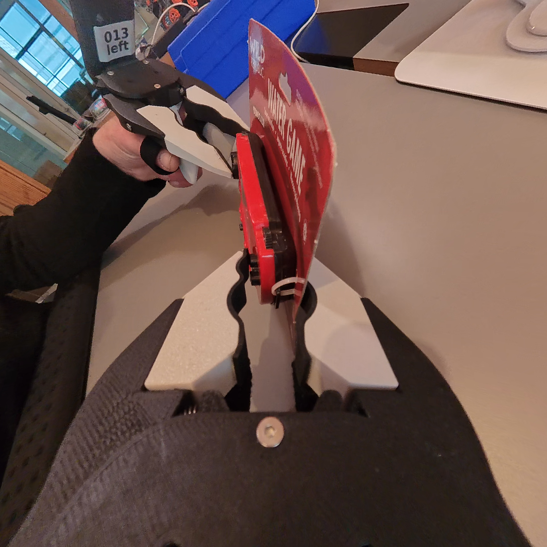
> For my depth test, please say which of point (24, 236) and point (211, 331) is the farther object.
point (24, 236)
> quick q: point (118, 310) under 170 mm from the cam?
no
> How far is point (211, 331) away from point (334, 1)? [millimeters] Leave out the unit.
660
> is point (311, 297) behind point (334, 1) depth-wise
no
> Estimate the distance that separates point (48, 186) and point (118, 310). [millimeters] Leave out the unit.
4271
